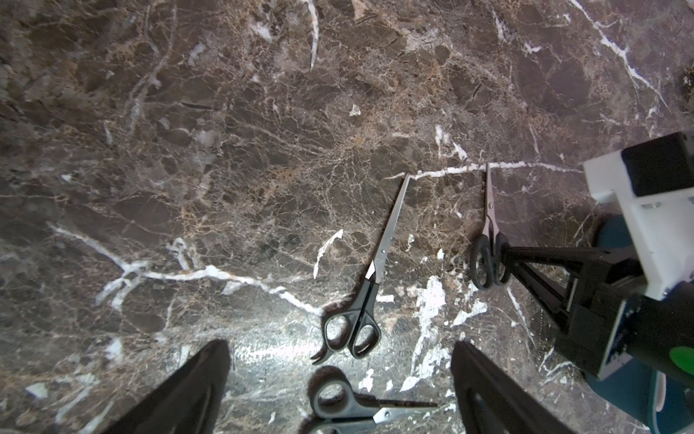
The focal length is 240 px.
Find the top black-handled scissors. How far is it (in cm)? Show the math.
Pixel: (485, 254)
Endpoints: (486, 185), (490, 286)
Apparent size = √((490 − 486)² + (286 − 185)²) = 101 px
True size ≈ 9.9 cm
Depth = focal length × true size ÷ apparent size = 240 × 9.9 ÷ 101 = 23.5 cm
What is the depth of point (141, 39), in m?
0.148
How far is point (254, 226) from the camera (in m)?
0.175
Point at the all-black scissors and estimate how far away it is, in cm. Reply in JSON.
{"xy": [348, 416], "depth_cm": 19.9}
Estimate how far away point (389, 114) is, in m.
0.206
